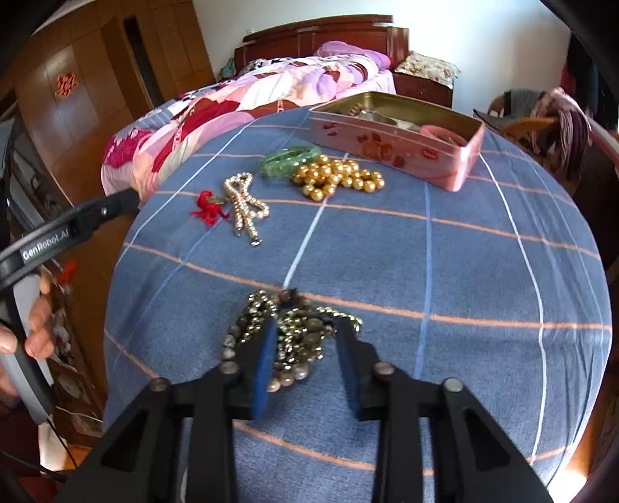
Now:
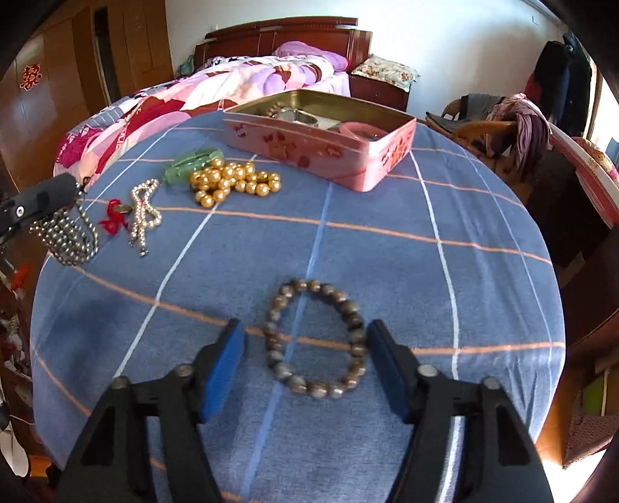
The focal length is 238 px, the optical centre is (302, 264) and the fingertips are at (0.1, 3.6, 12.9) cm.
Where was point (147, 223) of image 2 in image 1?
[256, 214]
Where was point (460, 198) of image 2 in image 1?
[528, 199]
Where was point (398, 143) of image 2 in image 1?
[476, 147]
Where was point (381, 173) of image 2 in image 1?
[465, 174]
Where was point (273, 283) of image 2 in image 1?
[401, 268]
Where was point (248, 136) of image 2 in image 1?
[340, 135]
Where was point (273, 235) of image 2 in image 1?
[390, 228]
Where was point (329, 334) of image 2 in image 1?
[455, 311]
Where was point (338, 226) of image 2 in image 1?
[441, 221]
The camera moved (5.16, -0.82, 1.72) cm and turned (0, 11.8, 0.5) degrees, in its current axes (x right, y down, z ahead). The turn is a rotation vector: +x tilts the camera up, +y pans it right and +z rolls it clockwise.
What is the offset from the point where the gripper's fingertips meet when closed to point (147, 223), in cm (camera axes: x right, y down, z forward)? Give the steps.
In image 1: (256, 214)
Lens distortion: too large to triangulate
Estimated depth ≈ 16.9 cm
Right of the camera ≈ -13.1 cm
Down from the camera ≈ -3.5 cm
From the fingertips = (right, down, depth) − fingertips = (-13.1, -3.5, 16.9) − (0.1, 3.6, 12.9) = (-13.2, -7.1, 4.0) cm
Between the fingers? no
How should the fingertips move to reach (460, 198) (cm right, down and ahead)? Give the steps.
In image 1: (528, 199)
Lens distortion: too large to triangulate
Estimated depth ≈ 19.5 cm
Right of the camera ≈ 16.0 cm
Down from the camera ≈ -6.7 cm
From the fingertips = (right, down, depth) − fingertips = (16.0, -6.7, 19.5) − (0.1, 3.6, 12.9) = (15.9, -10.3, 6.6) cm
Between the fingers? no
